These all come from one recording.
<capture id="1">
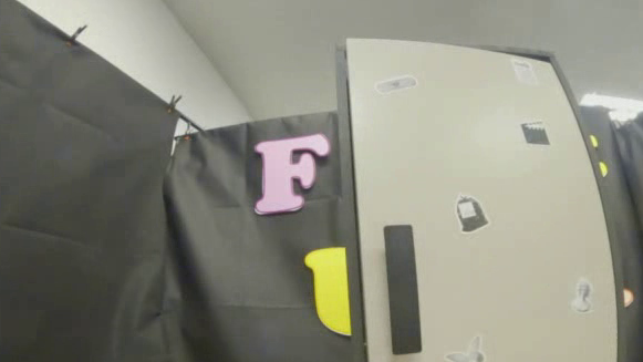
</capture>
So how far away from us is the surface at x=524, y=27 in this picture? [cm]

208

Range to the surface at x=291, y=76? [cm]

303

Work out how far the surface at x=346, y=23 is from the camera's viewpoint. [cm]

240

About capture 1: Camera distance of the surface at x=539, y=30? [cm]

205

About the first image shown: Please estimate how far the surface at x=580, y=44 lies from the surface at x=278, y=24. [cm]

229

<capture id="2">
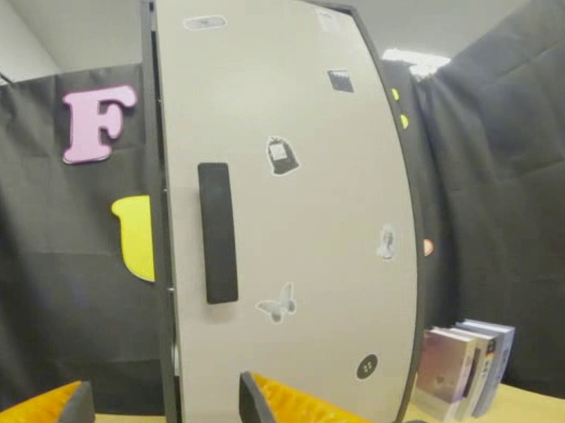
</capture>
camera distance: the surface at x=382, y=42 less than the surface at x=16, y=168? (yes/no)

No

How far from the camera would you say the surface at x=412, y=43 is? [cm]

279

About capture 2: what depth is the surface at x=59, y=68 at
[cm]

260

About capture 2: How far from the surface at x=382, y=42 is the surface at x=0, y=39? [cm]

316

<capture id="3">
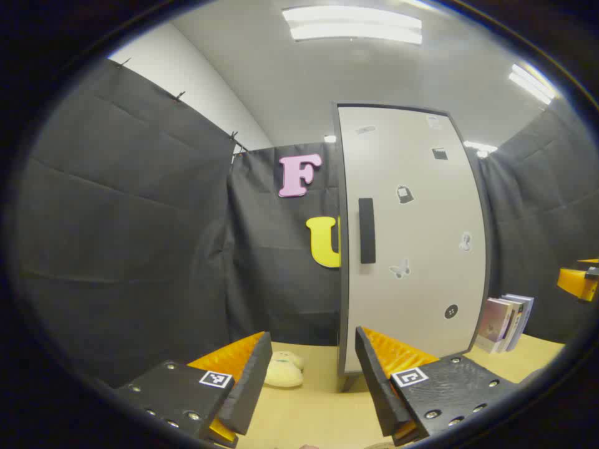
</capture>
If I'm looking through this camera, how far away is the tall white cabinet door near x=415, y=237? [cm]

41

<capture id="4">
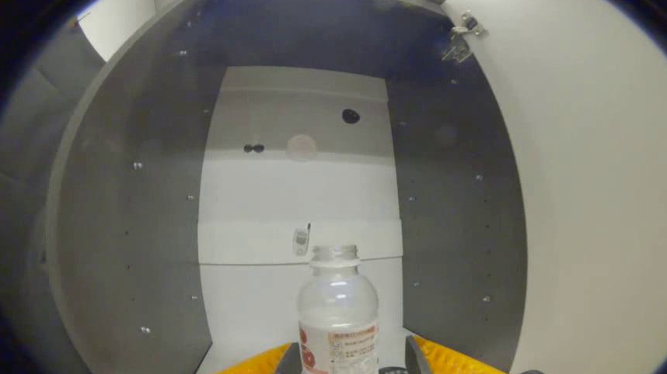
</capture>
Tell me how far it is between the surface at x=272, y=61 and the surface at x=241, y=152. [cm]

25

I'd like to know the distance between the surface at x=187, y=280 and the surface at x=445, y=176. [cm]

39

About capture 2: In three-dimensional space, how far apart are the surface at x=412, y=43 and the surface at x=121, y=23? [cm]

266

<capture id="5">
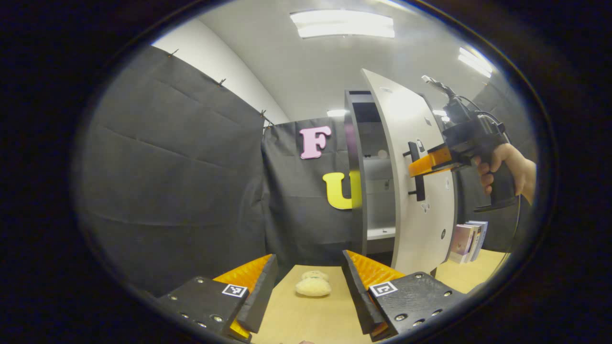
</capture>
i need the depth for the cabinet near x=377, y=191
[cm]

72

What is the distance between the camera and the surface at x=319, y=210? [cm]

108

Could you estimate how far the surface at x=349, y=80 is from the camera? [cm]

208

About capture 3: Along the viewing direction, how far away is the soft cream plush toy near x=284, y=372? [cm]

44

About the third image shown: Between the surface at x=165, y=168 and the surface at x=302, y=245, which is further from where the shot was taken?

surface at x=302, y=245

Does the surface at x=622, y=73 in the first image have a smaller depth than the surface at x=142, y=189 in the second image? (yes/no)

No

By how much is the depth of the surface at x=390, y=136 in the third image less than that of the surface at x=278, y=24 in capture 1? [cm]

195

